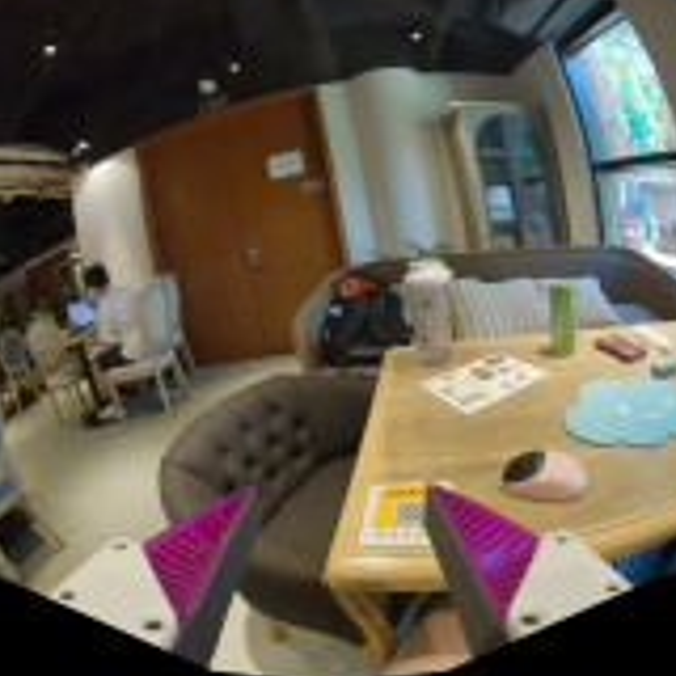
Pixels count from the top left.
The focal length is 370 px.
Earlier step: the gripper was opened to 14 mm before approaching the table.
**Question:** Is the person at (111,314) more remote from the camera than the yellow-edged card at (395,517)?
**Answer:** yep

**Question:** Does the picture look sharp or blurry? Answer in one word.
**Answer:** Blurry

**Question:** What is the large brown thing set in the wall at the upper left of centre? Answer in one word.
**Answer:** Door

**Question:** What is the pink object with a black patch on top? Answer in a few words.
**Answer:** a computer mouse

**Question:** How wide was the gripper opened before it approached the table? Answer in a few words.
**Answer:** 14 mm

